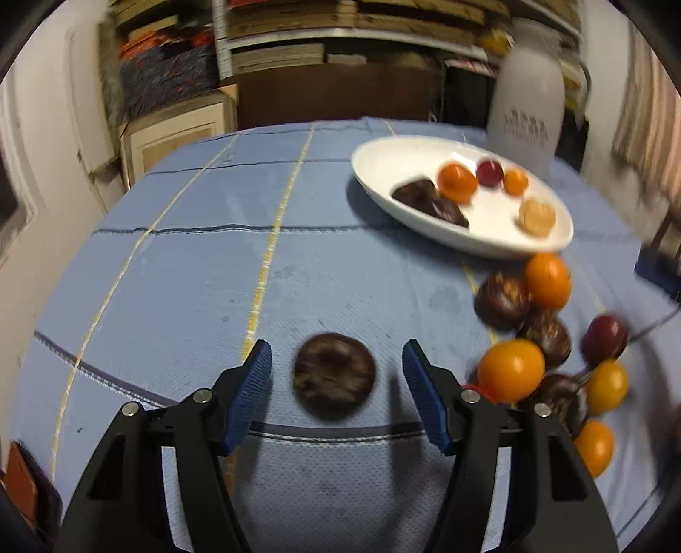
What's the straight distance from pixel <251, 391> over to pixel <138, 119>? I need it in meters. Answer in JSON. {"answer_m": 1.396}
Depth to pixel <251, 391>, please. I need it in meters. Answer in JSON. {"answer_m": 0.087}
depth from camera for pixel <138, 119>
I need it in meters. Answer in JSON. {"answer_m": 0.788}
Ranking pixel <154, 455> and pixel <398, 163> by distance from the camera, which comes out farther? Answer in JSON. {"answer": "pixel <398, 163>"}
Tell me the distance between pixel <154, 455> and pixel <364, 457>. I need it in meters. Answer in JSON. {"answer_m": 0.094}
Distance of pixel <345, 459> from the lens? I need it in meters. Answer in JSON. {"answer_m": 0.105}
